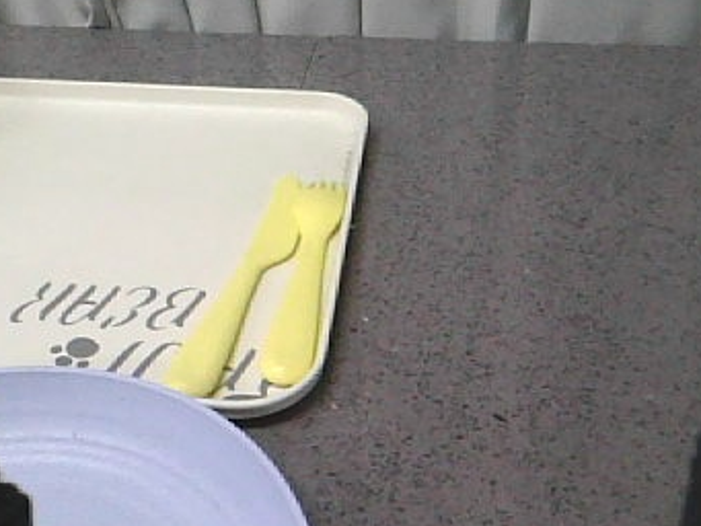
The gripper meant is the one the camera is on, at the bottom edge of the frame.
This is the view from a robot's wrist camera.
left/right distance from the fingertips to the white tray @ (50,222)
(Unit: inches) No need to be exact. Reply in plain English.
Around 6 inches to the left.
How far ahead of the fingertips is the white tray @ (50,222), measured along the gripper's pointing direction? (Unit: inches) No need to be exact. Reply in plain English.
15 inches from the fingertips.
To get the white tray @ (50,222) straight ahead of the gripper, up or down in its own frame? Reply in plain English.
Go down.
